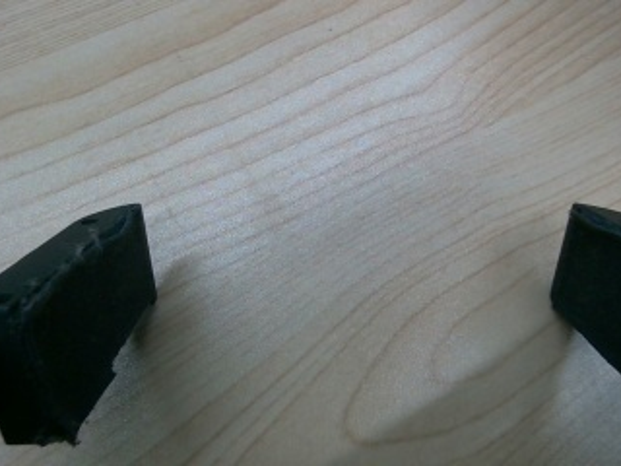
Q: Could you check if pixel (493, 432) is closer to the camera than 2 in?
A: No
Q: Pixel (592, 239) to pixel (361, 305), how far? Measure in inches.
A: 2 in
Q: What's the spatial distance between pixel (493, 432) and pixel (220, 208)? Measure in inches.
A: 3 in
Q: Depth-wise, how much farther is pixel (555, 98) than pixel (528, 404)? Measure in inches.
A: 1 in
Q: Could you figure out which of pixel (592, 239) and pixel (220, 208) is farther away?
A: Pixel (220, 208)
